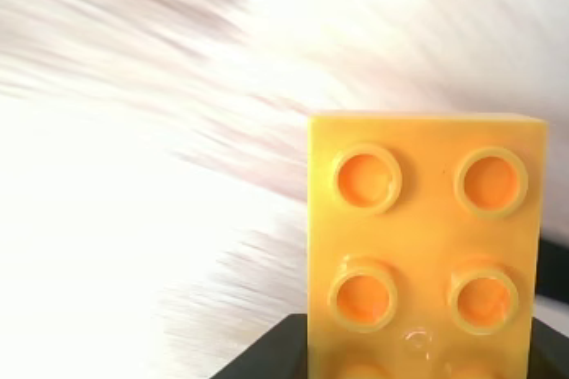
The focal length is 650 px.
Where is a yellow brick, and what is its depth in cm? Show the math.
Position in the image: (424, 327)
Edges: (308, 324), (531, 329)
Size in the image = sqrt((531 - 308)**2 + (329 - 324)**2) = 223 px
Actual size ~ 3.3 cm
Distance from the camera = focal length * actual size / size in the image = 650 * 3.3 / 223 = 9.6 cm
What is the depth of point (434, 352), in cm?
9.5
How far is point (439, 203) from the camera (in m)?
0.090
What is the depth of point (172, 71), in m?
0.193
